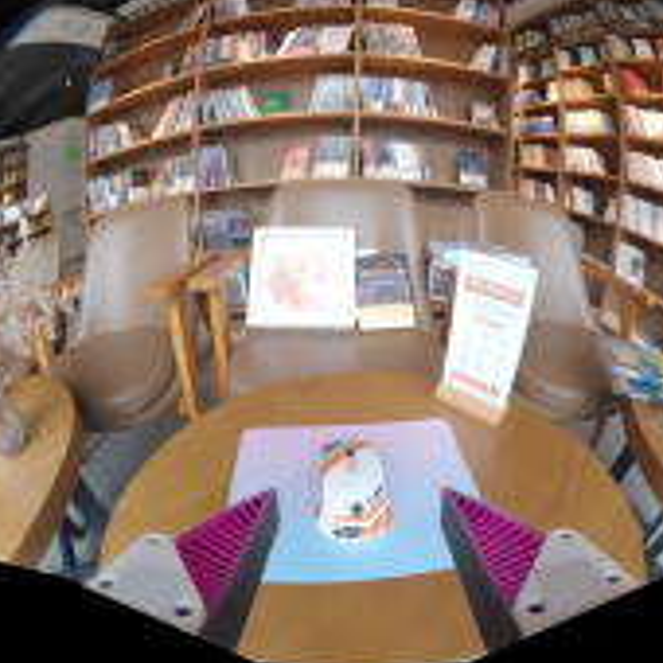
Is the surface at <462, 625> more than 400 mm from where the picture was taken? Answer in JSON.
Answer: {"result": false}
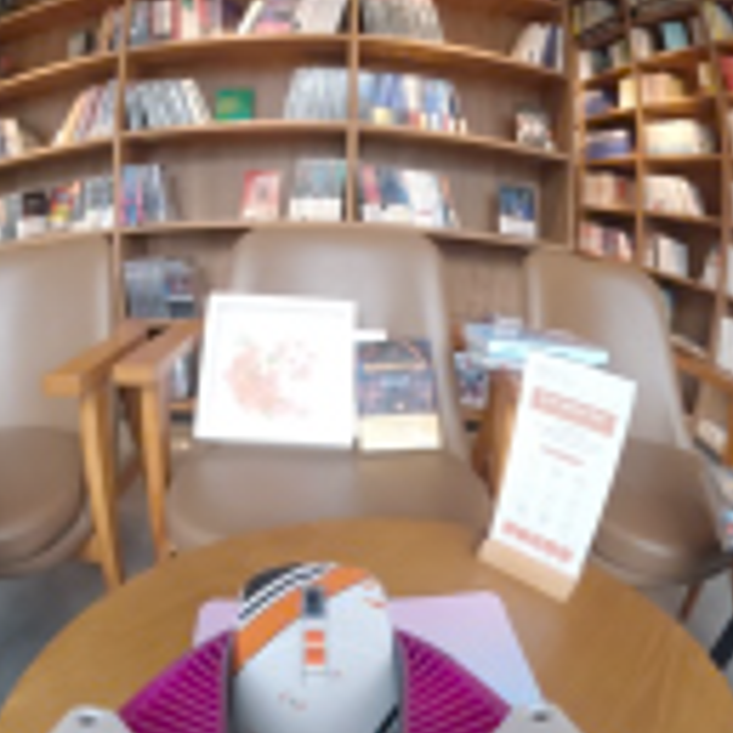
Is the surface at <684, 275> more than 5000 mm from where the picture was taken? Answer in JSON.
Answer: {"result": false}
